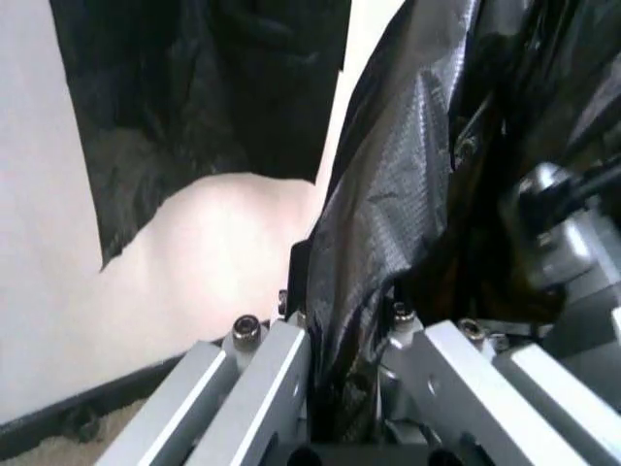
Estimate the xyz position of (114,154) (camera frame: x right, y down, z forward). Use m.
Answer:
(-0.157, -0.049, 0.252)

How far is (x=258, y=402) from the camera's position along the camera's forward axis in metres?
0.07

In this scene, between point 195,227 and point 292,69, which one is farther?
point 195,227

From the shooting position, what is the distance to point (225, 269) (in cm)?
49.8

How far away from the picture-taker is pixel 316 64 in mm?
371

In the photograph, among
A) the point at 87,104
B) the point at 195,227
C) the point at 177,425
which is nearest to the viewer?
the point at 177,425

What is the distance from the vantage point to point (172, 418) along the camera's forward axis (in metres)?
0.07

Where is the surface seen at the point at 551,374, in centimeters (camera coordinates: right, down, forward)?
(5.5, 2.4, 7.1)

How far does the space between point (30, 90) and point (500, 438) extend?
0.41m

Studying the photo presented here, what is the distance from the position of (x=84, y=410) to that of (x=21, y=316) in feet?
0.51

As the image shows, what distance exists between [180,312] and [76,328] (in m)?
0.14

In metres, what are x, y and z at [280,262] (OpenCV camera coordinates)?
(-0.048, 0.035, 0.544)

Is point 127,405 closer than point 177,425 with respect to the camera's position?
No

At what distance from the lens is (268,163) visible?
423 millimetres

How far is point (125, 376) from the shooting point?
0.50 m

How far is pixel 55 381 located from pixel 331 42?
517 mm

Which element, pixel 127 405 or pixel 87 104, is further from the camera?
pixel 127 405

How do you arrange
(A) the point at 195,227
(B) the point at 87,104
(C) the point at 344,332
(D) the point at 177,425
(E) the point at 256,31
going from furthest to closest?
(A) the point at 195,227 > (E) the point at 256,31 > (B) the point at 87,104 > (C) the point at 344,332 > (D) the point at 177,425

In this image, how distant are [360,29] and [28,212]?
42.3 centimetres

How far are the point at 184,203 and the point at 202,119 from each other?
95mm

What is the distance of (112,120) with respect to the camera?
0.789ft

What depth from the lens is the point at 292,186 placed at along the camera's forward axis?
48.9cm

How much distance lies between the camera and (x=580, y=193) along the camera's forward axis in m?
0.14
